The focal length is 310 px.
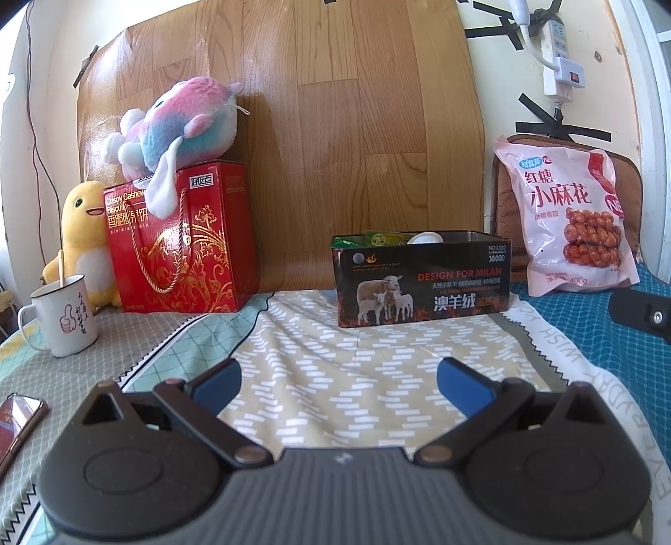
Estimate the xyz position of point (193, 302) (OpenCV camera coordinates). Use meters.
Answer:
(-0.206, 0.019, 0.393)

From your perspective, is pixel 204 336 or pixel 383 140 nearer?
pixel 204 336

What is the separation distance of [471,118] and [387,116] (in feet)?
0.41

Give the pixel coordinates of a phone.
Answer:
[19,424]

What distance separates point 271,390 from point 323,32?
485mm

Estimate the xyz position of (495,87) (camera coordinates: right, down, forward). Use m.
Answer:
(0.239, -0.317, 0.375)

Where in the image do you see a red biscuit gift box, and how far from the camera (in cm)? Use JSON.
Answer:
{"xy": [185, 240], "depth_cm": 36.5}

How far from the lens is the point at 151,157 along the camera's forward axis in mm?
299

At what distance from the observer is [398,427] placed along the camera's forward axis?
0.18 m

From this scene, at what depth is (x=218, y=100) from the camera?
319 millimetres

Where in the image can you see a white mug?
(63,313)

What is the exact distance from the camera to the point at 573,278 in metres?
0.33

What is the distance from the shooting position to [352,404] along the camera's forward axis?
20.6 centimetres

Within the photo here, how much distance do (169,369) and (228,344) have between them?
6.7 cm

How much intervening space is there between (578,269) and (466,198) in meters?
0.20

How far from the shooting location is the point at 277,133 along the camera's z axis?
0.41 m

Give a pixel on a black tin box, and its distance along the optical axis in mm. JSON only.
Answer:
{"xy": [422, 278], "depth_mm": 312}

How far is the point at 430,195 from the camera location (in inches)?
17.20

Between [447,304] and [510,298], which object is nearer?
[447,304]

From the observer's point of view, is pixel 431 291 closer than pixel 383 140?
Yes

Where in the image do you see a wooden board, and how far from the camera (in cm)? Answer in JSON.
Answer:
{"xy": [336, 125], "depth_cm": 40.3}

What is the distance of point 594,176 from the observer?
346mm
